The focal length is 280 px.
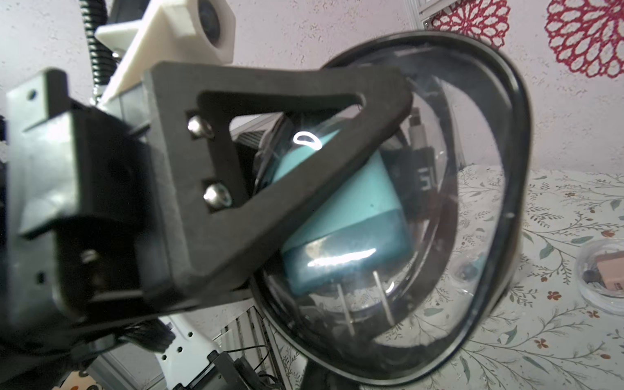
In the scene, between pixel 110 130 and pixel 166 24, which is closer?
pixel 110 130

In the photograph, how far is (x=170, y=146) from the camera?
0.247 ft

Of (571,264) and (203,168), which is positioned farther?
(571,264)

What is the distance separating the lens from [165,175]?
0.073m

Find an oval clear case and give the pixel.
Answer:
[480,239]

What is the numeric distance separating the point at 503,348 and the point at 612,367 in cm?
10.3

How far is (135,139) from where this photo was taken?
3.15 inches

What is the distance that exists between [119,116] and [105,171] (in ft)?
0.069

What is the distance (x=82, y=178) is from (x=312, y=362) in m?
0.074

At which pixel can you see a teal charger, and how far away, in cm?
[348,201], 8.4 cm

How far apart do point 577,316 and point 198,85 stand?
0.486m

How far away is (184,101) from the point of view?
0.264ft

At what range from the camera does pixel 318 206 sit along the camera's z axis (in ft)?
0.277

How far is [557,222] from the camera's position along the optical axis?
47.2 cm

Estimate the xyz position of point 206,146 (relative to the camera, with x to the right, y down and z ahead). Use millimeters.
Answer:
(-29, -13, 80)

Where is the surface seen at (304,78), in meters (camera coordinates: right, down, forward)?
(-0.002, -0.034, 0.089)

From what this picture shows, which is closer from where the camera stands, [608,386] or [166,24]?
[166,24]

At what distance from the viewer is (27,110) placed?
7.4 centimetres

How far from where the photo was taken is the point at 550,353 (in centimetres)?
31.2
